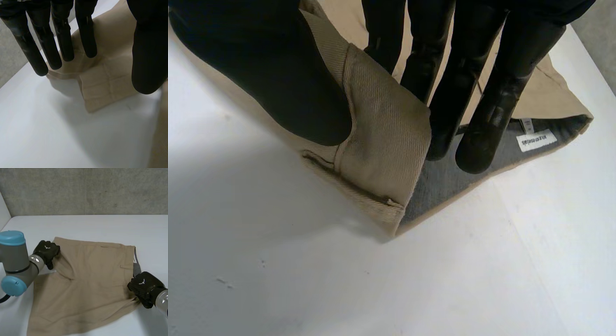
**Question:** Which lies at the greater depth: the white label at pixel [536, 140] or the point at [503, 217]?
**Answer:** The white label at pixel [536, 140].

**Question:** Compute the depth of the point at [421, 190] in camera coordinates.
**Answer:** 19.0cm.

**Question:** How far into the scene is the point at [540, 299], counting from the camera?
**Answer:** 21.1cm.

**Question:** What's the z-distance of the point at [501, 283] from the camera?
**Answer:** 19.5cm.

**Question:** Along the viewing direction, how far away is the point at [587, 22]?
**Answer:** 59.7cm.

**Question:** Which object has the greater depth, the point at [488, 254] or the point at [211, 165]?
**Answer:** The point at [488, 254].

